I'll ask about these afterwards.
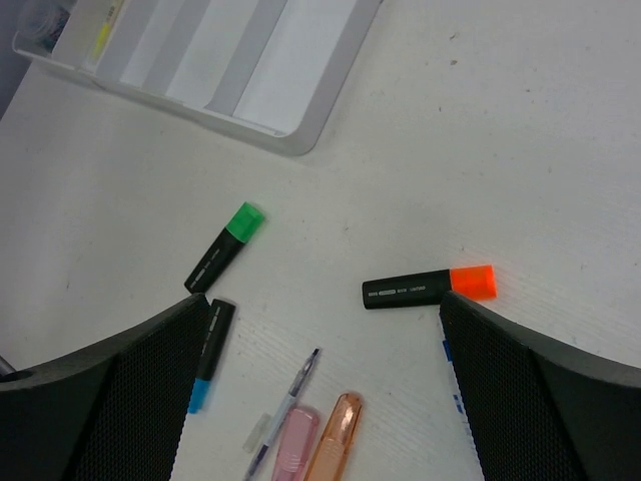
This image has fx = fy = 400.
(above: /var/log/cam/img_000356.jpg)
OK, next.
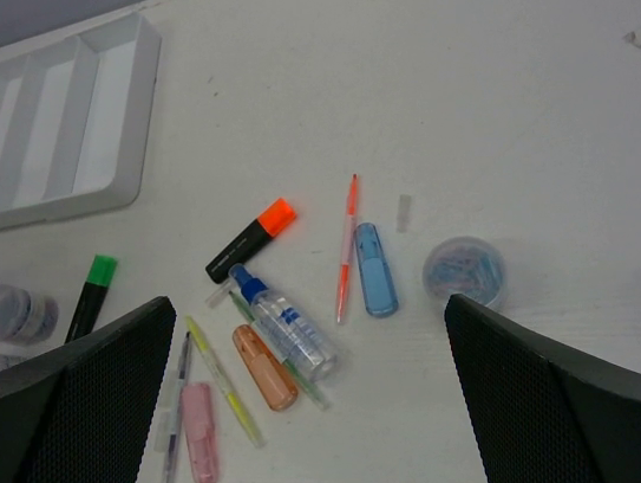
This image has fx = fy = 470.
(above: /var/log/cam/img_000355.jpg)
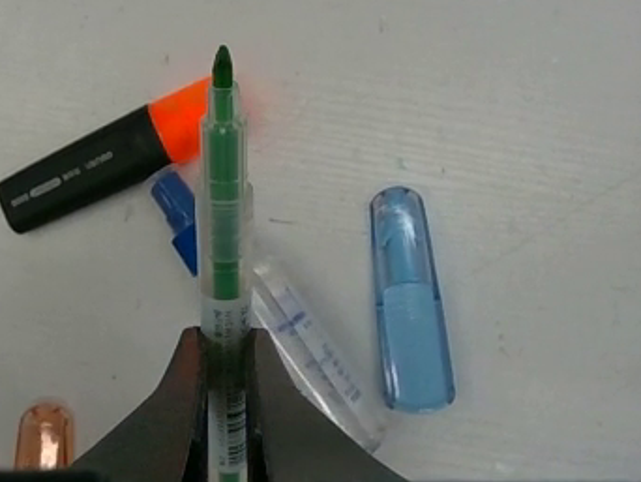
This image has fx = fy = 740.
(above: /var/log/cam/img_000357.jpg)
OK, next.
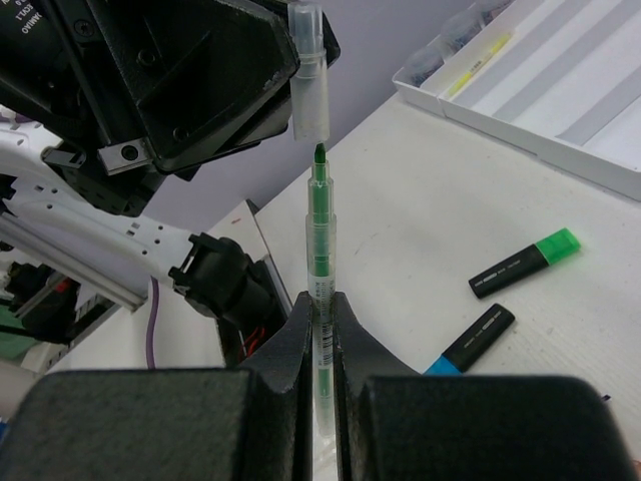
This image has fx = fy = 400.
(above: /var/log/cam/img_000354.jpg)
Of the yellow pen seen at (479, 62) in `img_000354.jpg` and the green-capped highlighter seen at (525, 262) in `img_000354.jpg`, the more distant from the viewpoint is the yellow pen.
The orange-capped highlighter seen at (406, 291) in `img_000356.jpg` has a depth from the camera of 32 centimeters.
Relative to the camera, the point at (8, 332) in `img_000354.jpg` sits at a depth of 161 centimeters.
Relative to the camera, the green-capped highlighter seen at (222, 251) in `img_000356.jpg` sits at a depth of 38 centimeters.
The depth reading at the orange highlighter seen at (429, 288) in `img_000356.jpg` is 31 centimeters.
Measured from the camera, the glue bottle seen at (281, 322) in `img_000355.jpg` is 40 centimeters away.
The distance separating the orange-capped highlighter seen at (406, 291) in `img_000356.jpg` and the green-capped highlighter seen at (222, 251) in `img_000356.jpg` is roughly 18 centimeters.
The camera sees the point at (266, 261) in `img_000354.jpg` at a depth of 63 centimeters.
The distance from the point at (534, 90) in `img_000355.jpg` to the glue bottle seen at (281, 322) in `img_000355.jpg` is 31 centimeters.
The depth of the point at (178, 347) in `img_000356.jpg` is 12 centimeters.
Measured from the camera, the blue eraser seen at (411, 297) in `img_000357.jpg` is 28 centimeters away.
